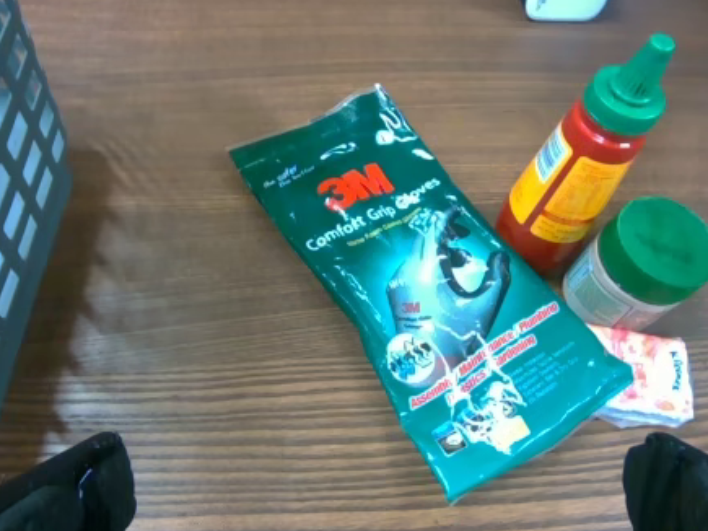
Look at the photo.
**Question:** In terms of distance from the camera, does the point at <590, 44> exceed the point at <83, 219>?
**Answer:** yep

**Question:** In the actual world, the point at <590, 44> is how far from the point at <173, 276> in meters? Roughly is fine. Just the number.
**Answer:** 0.46

**Question:** How far into the scene is the point at <370, 69>, counting from the camera in meters? Roughly is fine. Just the number.
**Answer:** 0.48

